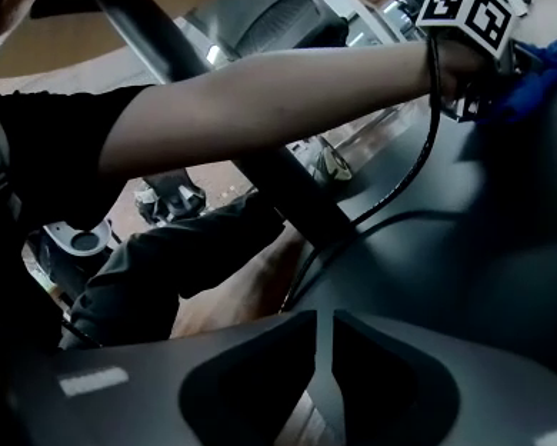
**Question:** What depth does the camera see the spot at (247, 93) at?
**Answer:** 197 mm

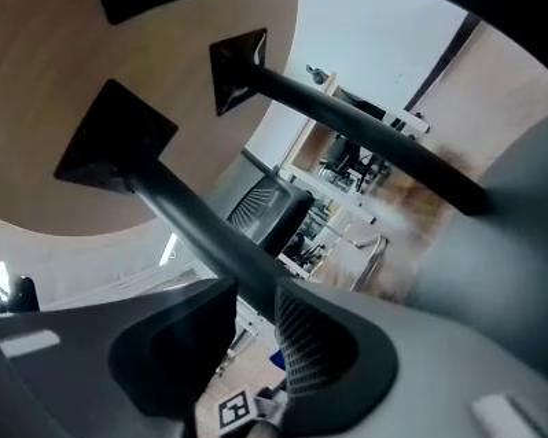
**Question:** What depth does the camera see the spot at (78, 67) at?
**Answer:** 186 mm

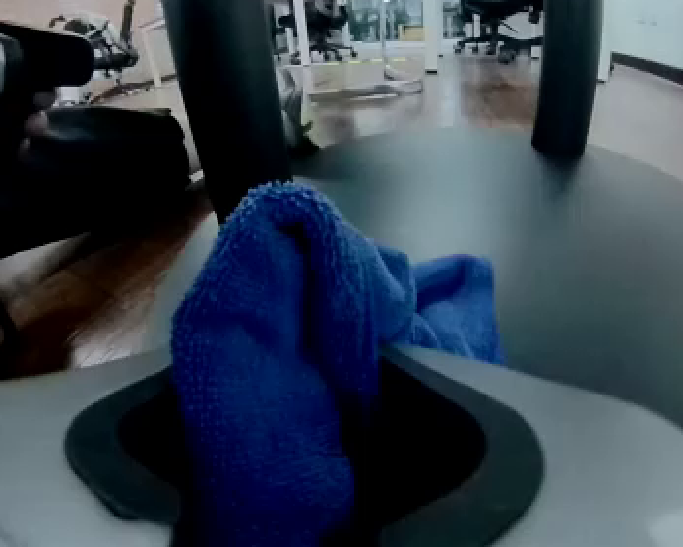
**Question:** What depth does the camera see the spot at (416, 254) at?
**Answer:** 223 mm

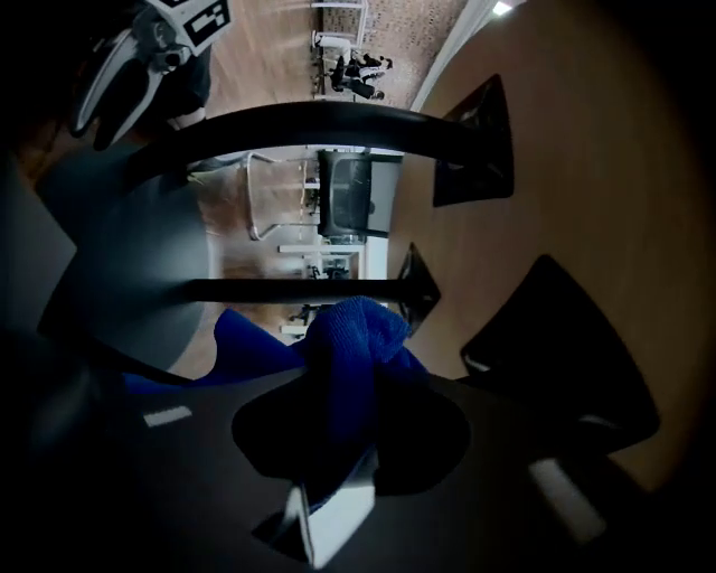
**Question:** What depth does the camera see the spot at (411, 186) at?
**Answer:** 490 mm

